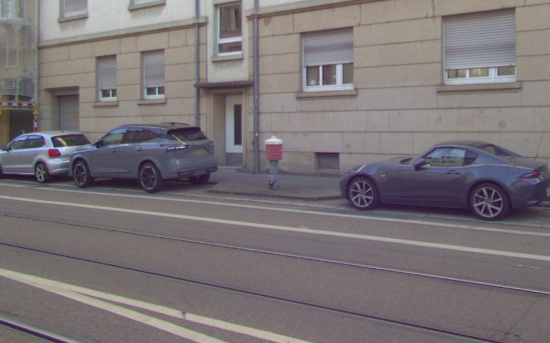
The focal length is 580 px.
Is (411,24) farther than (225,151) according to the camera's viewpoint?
No

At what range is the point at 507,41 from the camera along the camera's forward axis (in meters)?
12.6

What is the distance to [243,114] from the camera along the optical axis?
17033mm

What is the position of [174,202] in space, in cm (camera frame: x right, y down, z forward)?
(-214, 63, 1252)

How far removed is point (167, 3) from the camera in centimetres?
1876

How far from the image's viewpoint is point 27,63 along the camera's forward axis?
23.7 m

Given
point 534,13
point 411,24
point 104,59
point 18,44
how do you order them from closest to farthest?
point 534,13
point 411,24
point 104,59
point 18,44

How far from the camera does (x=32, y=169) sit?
1705 centimetres

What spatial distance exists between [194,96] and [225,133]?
4.99 feet

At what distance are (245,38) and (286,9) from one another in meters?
4.39

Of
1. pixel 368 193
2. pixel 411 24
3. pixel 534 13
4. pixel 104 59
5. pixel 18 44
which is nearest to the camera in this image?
pixel 368 193

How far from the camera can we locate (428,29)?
44.1 ft

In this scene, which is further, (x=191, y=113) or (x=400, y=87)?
(x=191, y=113)

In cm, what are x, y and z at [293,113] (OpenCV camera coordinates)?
(52, -158, 1598)

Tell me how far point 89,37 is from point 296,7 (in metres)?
9.33

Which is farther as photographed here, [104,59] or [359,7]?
[104,59]

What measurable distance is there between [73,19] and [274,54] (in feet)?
31.3

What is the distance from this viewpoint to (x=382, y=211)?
34.7 ft

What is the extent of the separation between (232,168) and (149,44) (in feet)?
17.1

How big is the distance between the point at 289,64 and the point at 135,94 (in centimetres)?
653

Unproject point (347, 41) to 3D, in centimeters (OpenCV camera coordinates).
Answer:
(194, -338, 1502)

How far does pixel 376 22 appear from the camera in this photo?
46.7 ft

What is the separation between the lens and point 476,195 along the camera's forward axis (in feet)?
31.0
